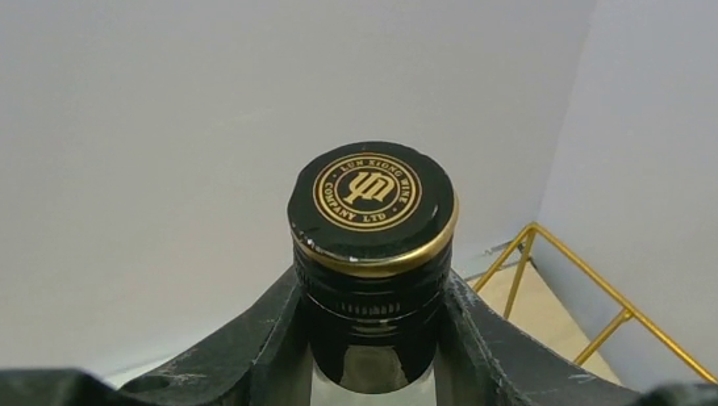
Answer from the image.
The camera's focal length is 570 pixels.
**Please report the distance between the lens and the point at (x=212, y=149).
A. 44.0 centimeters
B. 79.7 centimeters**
A

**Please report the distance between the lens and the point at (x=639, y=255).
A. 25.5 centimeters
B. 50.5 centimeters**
B

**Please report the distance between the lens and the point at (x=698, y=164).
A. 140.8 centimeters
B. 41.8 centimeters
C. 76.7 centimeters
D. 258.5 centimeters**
B

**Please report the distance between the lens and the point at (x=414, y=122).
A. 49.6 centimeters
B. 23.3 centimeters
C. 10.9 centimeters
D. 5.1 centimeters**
A

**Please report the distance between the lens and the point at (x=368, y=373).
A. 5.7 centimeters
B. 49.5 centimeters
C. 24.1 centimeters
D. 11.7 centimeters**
D

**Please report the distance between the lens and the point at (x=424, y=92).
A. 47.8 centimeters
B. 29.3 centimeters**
A

